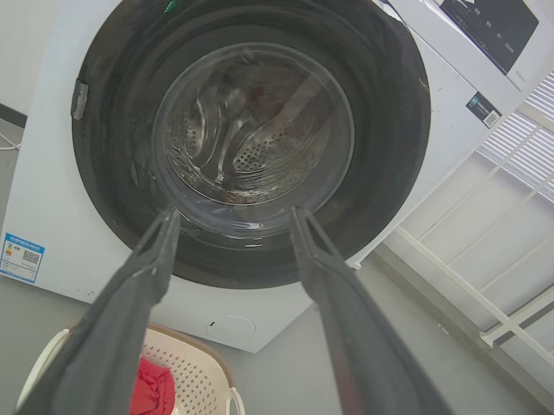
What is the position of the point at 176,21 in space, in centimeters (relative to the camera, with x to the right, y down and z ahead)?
(-11.4, -21.4, 30.5)

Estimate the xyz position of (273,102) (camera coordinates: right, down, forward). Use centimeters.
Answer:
(-0.7, -16.1, 43.4)

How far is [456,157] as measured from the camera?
1.629 ft

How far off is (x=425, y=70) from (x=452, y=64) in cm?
7.9

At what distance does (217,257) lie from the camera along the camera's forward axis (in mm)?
497

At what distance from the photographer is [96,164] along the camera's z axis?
0.367 m

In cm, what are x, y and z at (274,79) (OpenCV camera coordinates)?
(-0.4, -18.6, 40.8)

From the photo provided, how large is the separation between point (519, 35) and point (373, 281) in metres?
1.377

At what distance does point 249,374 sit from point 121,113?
66.4cm

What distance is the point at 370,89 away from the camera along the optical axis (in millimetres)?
387

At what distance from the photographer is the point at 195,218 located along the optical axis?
49.0 centimetres

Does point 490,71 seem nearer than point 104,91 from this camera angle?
No

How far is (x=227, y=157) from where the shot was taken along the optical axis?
1.589 ft

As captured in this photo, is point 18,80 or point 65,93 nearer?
point 65,93

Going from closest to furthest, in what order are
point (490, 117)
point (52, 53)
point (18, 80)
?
point (52, 53), point (490, 117), point (18, 80)

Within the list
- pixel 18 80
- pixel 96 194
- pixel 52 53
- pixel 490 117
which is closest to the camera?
pixel 52 53

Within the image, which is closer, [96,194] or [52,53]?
[52,53]

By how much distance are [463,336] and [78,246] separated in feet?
6.369

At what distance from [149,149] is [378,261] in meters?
1.707

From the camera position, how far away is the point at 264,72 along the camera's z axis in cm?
39.8

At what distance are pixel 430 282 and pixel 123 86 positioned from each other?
2074 millimetres

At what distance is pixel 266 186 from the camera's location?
53.0 centimetres

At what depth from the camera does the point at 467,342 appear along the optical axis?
1.638 m
